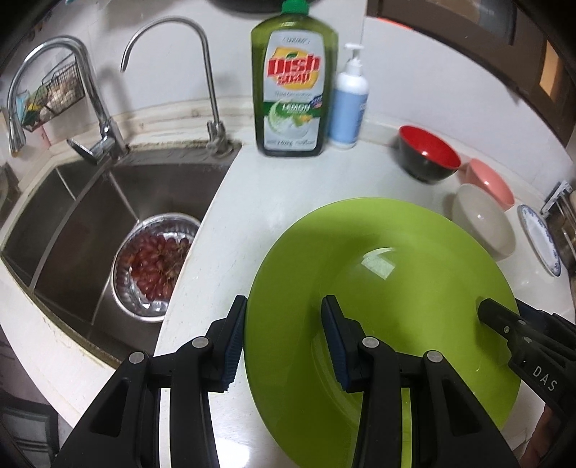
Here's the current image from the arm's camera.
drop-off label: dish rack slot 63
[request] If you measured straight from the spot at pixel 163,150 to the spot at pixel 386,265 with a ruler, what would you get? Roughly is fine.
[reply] about 43 centimetres
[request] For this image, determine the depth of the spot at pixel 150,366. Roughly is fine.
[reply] about 6 centimetres
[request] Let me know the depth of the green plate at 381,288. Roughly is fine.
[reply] about 14 centimetres
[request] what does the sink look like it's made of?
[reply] Metal, likely stainless steel
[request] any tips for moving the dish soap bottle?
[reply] Keep it upright, grip the body
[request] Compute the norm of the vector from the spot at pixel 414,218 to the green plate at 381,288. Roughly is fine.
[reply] about 6 centimetres
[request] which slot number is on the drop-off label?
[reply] The label says slot 63.
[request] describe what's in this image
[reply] A black gripper holds a big green plate over a white speckled counter, with a sink, a strainer of reddish fruit, soap bottles and several bowls around it.
